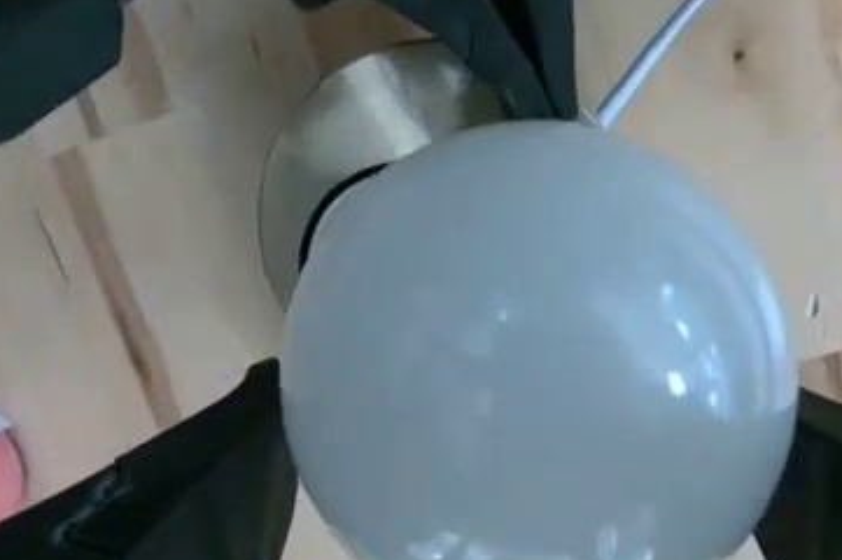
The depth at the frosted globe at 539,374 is 8 centimeters.
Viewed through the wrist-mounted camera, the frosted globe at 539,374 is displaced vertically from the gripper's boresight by 2 centimeters up.
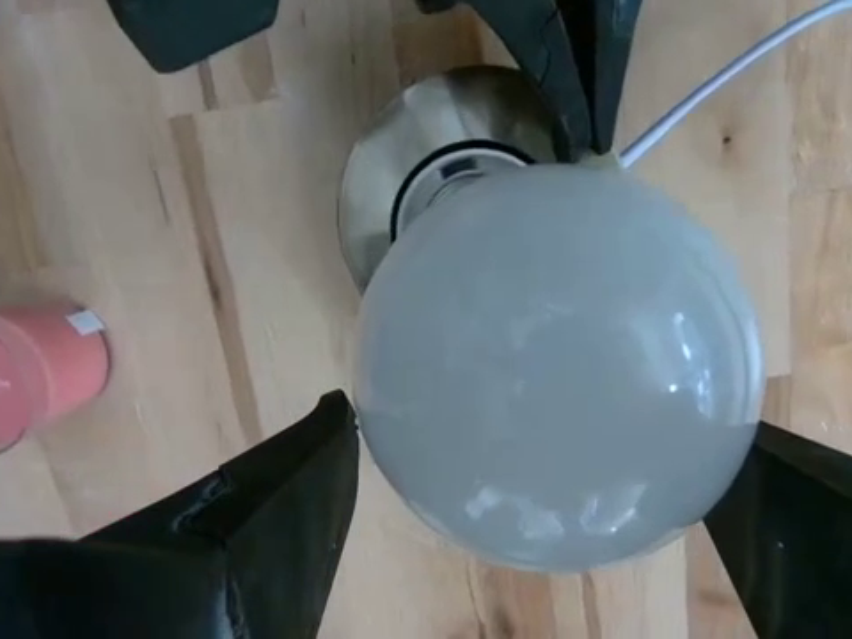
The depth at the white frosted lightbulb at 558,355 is 8 centimeters.
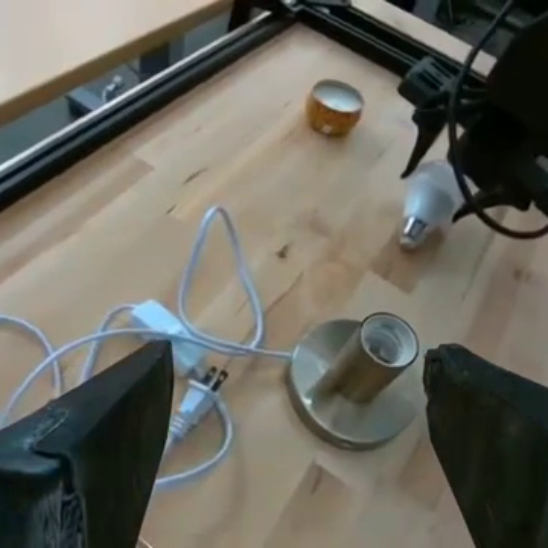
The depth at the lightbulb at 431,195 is 47 centimeters.
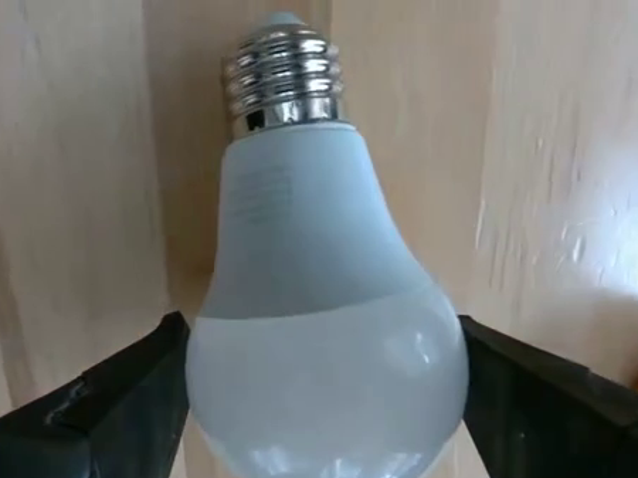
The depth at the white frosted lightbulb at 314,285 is 8 centimeters.
